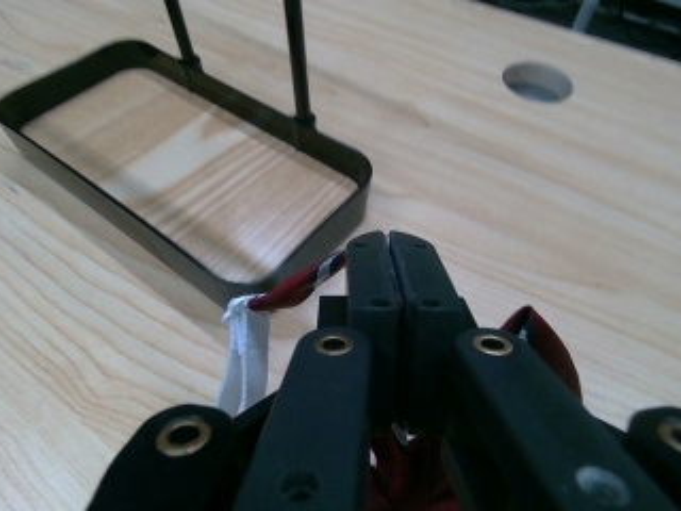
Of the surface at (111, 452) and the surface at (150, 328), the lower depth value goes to the surface at (111, 452).
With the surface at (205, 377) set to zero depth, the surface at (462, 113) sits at 10.7 centimetres.
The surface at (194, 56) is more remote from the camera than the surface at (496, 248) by 4.2 centimetres.
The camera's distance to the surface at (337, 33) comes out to 35.6 centimetres.
